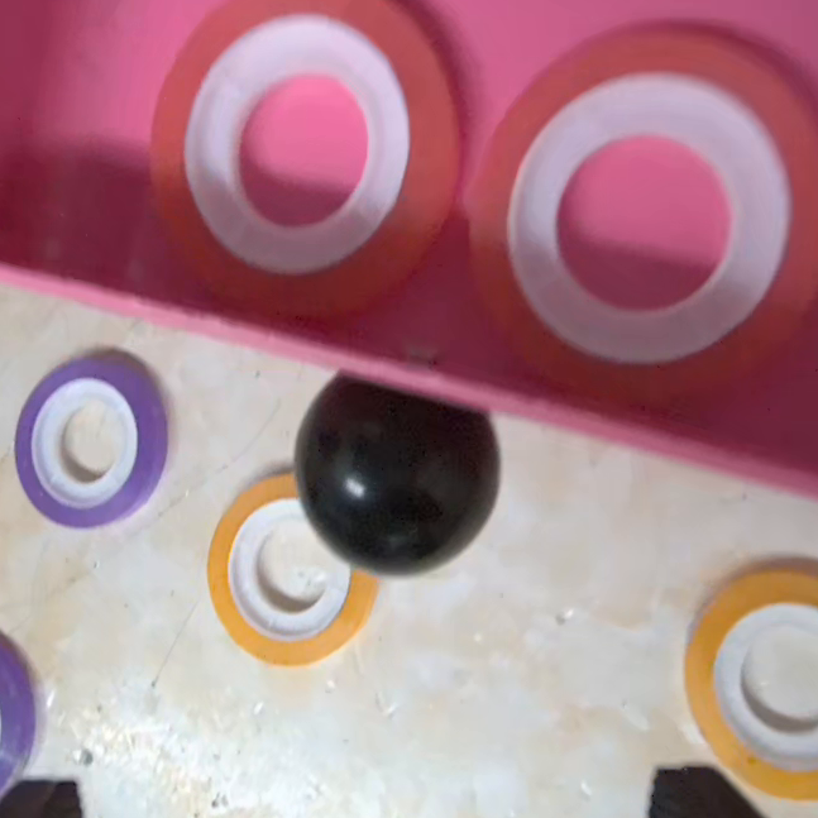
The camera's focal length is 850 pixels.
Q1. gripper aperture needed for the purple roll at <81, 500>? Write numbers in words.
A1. Six centimetres.

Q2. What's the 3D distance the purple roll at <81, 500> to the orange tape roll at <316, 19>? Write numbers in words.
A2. Twenty centimetres.

